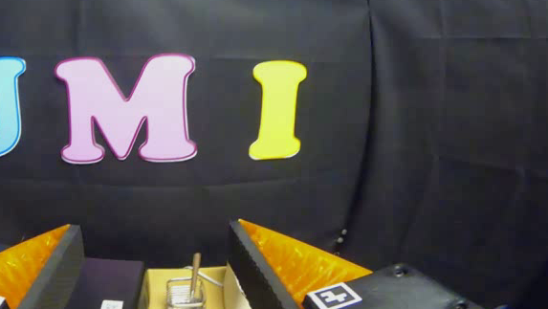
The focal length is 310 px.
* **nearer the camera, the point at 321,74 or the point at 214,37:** the point at 214,37
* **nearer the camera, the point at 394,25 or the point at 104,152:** the point at 104,152
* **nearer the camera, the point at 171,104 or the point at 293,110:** the point at 171,104
